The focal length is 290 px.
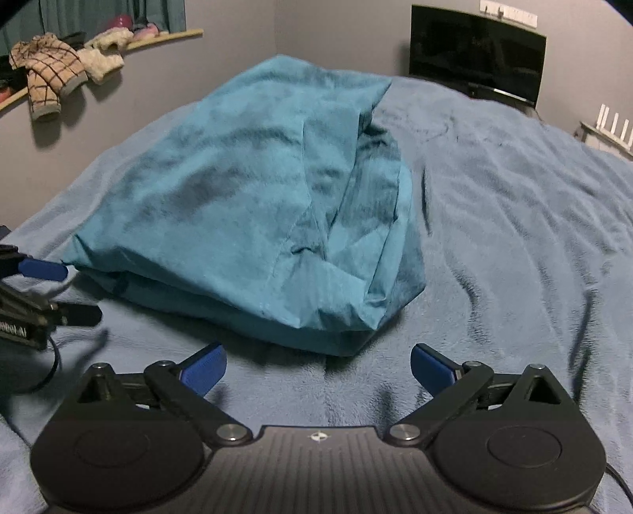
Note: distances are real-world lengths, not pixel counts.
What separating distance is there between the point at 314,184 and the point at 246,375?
176mm

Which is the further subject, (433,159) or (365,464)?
(433,159)

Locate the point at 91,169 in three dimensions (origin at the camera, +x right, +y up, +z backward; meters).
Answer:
(-0.478, 0.221, -0.455)

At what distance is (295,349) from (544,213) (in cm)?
42.0

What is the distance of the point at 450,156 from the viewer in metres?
0.472

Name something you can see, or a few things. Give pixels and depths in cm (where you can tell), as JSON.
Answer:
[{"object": "bed", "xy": [514, 221], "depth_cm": 36.0}, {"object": "dark screen", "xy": [477, 51], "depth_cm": 119.9}, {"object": "shelf", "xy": [166, 38]}]

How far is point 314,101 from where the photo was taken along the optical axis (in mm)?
345

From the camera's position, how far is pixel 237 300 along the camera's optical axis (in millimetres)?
195

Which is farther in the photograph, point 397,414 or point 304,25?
point 304,25

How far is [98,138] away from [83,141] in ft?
0.349

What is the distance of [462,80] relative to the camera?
4.525 ft

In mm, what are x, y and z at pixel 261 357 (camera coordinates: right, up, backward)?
(-44, -63, -219)

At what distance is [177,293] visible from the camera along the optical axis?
238 millimetres

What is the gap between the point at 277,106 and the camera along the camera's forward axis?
34.7 cm

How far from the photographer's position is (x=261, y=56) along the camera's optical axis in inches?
77.10

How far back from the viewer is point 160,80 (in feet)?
4.542

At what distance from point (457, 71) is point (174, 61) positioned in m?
1.813

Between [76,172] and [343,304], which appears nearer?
[343,304]
